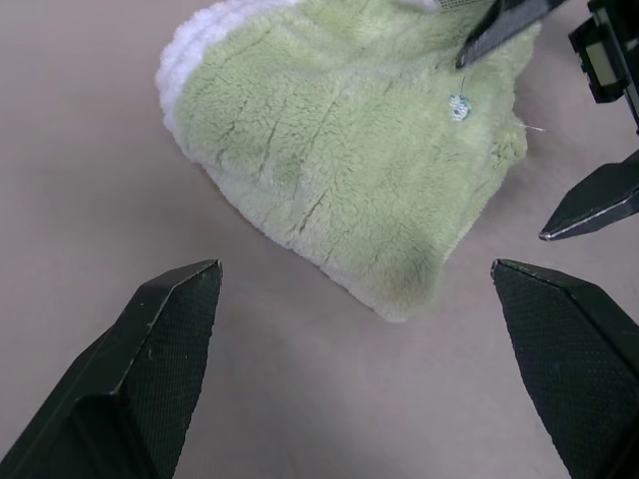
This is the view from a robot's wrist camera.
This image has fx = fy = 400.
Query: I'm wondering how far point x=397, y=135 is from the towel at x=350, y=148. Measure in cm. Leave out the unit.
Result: 1.8
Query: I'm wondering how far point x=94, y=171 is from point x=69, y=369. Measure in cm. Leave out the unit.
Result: 10.3
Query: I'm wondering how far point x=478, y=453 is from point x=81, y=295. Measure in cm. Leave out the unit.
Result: 15.1
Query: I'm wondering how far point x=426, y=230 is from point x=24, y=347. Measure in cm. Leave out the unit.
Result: 13.4
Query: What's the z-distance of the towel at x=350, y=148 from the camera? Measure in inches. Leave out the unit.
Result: 5.1
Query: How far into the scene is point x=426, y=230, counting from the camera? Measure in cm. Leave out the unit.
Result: 13.7
